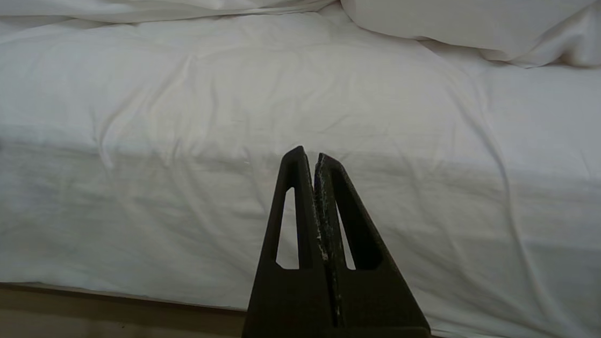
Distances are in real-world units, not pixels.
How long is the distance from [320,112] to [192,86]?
130 millimetres

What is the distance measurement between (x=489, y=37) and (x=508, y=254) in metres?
0.21

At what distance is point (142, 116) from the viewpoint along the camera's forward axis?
1.059 feet

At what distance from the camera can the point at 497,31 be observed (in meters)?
0.34

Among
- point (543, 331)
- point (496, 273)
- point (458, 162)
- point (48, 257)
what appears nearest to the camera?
point (458, 162)

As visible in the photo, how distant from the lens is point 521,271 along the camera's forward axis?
322mm

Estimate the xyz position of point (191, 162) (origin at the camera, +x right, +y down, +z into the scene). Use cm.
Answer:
(-9.9, -0.6, 31.1)

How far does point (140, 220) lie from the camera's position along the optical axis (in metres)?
0.35

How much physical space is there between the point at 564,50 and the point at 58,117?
1.631 ft

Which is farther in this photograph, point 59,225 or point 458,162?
point 59,225

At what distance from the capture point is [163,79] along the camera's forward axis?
13.80 inches

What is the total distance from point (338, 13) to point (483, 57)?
20.7cm

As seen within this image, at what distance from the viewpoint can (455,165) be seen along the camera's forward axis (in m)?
0.30

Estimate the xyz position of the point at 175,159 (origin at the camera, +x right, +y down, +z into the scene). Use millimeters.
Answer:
(-114, -8, 313)

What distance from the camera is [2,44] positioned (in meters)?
0.38

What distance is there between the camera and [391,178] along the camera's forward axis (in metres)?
0.30

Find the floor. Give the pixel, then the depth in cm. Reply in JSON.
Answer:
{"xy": [77, 317], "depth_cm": 72.5}

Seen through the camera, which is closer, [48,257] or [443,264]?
[443,264]
